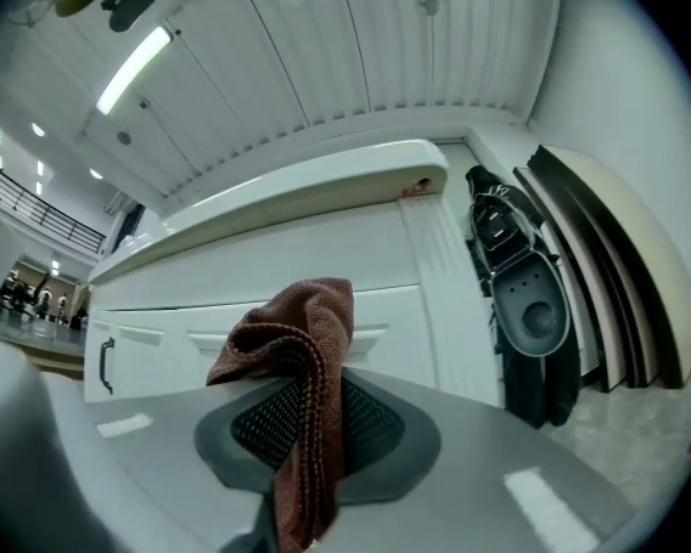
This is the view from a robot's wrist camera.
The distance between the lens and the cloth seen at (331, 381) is 91 mm.
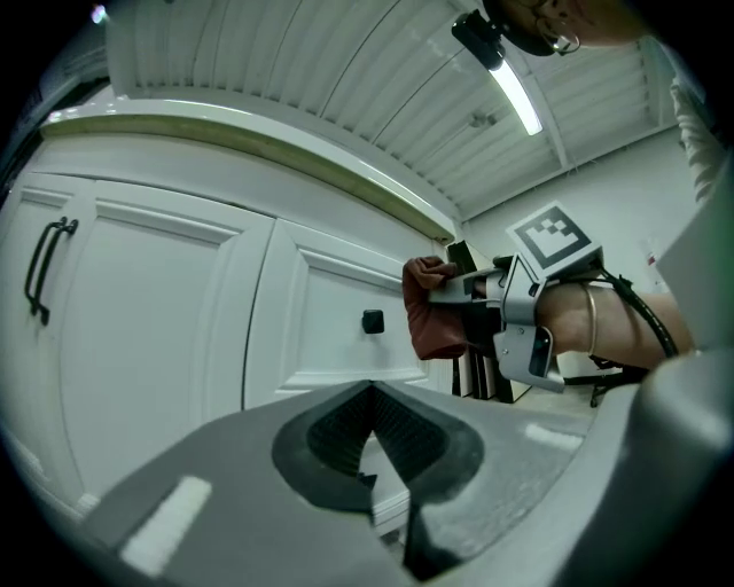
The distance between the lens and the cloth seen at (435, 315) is 211 mm.
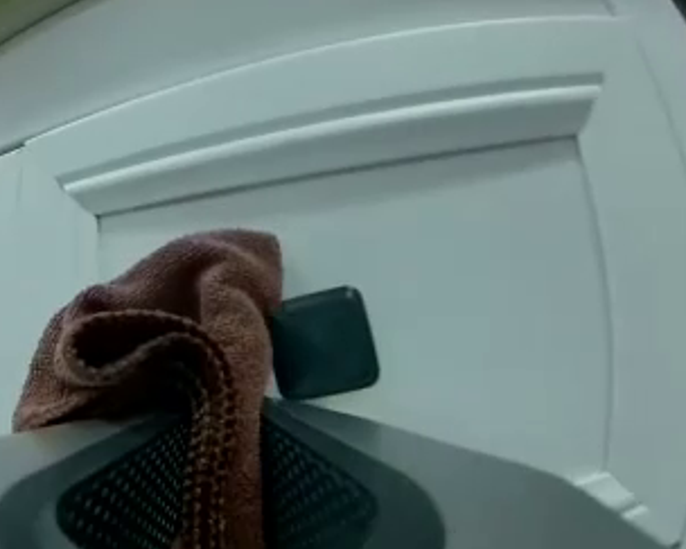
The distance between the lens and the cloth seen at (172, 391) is 89 mm.
